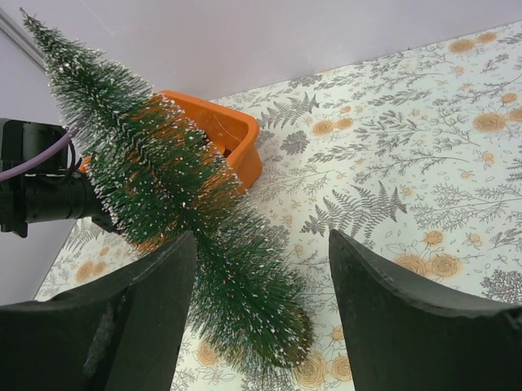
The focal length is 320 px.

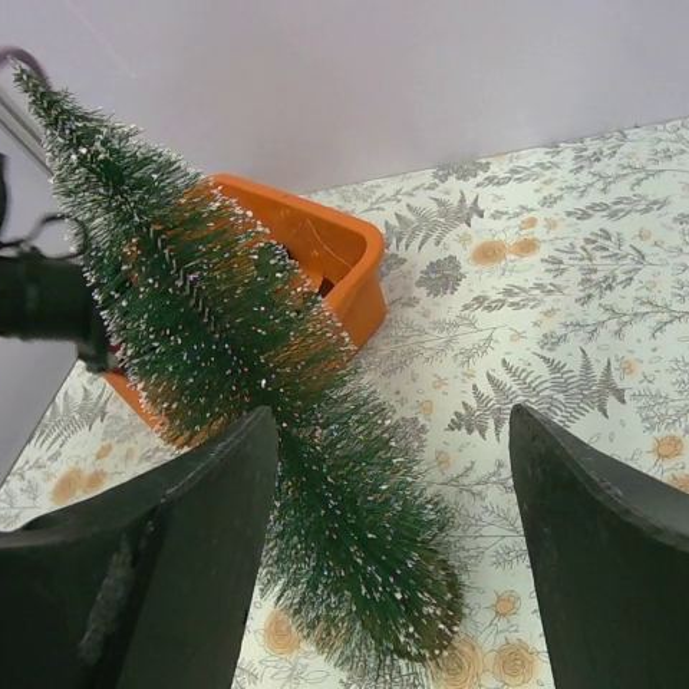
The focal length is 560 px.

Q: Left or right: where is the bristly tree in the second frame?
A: left
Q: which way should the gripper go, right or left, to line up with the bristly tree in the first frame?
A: left
